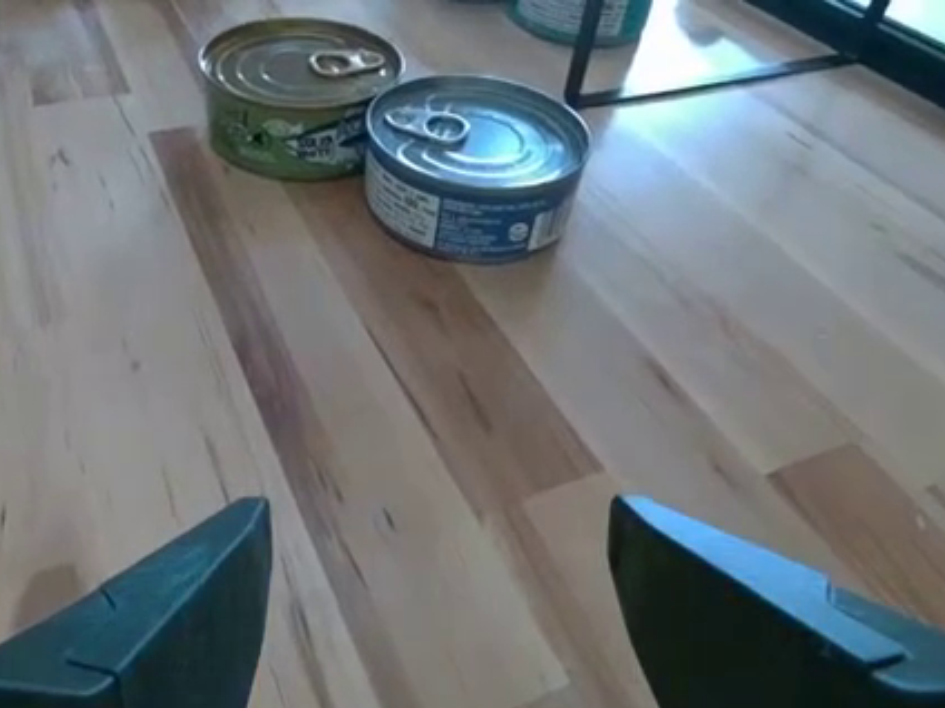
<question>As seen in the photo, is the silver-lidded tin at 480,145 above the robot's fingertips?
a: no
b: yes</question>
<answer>b</answer>
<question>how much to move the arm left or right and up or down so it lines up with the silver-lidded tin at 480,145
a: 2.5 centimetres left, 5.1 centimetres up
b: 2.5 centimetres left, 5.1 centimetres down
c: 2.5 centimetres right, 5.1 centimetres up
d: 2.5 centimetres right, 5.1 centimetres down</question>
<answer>c</answer>
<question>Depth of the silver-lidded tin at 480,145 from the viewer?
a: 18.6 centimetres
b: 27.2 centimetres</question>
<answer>b</answer>
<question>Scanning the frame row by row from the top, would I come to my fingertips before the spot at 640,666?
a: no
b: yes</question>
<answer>b</answer>
